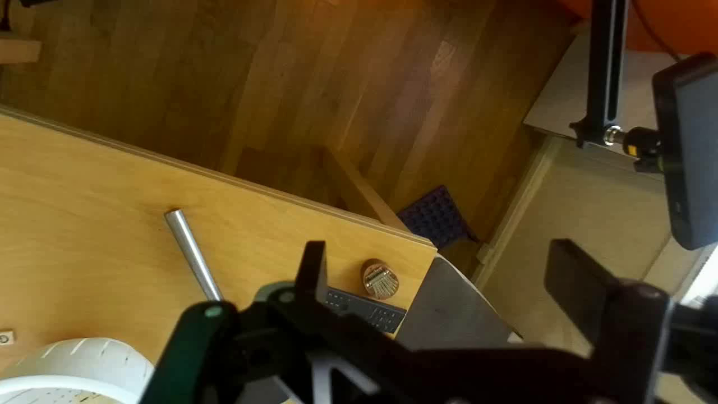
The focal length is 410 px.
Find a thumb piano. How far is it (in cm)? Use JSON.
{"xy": [382, 279], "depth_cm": 59.9}
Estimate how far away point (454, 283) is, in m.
0.971
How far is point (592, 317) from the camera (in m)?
0.130
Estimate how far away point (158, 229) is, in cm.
53.4
